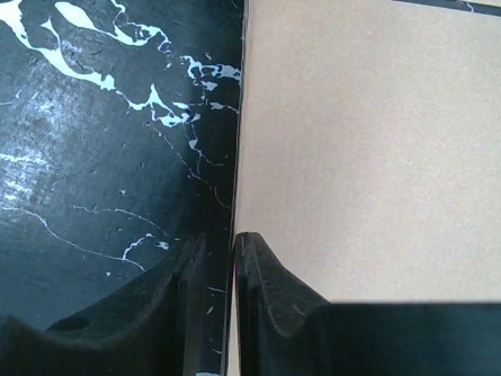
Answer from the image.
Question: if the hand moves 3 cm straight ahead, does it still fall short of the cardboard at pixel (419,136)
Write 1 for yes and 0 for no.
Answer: 1

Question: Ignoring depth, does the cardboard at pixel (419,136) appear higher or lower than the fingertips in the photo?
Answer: higher

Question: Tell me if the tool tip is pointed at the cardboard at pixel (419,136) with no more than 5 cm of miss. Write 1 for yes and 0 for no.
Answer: 0

